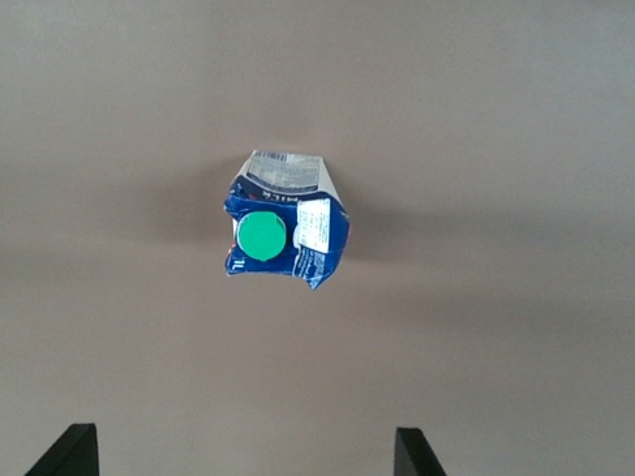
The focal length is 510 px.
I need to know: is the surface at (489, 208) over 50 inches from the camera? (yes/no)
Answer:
No
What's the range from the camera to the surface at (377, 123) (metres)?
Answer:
Close to 0.500 metres.
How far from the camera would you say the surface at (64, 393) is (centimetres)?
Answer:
It's roughly 57.4 centimetres from the lens.
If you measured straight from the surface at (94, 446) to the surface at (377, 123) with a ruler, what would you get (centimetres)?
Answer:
approx 41.4 centimetres
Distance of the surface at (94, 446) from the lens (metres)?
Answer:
It's roughly 0.146 metres from the lens.
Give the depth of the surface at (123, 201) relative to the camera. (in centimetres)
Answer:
I'd say 51.2 centimetres.
